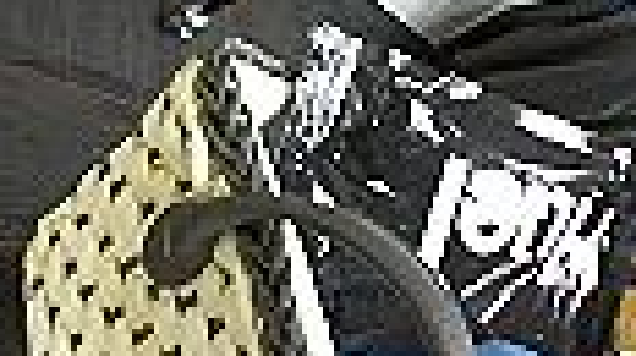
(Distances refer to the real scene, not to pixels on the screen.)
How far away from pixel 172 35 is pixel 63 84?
0.321 meters

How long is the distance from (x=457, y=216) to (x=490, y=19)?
60.84 inches

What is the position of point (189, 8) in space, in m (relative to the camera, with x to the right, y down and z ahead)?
(-0.296, -0.393, 1.209)

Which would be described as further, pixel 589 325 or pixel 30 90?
pixel 30 90

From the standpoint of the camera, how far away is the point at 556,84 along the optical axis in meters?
1.416

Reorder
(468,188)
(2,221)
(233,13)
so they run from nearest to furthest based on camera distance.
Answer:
(468,188)
(2,221)
(233,13)

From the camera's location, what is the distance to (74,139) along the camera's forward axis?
3.390 ft

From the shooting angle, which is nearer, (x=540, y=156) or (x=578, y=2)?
(x=540, y=156)

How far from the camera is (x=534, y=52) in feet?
5.055

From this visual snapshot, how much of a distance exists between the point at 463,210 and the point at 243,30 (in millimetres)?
1233

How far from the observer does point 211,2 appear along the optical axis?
1193 mm

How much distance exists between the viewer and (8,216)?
2.987 ft

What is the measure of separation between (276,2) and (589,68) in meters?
0.949

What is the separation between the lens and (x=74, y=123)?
104.1 cm

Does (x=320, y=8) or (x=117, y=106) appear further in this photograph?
(x=320, y=8)

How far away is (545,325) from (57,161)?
3.094 feet

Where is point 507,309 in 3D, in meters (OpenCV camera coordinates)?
(0.142, 0.099, 0.352)

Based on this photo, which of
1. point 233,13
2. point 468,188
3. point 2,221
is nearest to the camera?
point 468,188

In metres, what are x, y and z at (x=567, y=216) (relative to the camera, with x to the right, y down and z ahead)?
(0.193, 0.029, 0.365)

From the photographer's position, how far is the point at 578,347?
360 mm

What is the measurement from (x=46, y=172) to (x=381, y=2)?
4.432 ft

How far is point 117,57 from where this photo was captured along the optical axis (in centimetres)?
115.2

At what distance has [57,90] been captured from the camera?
1.032 metres
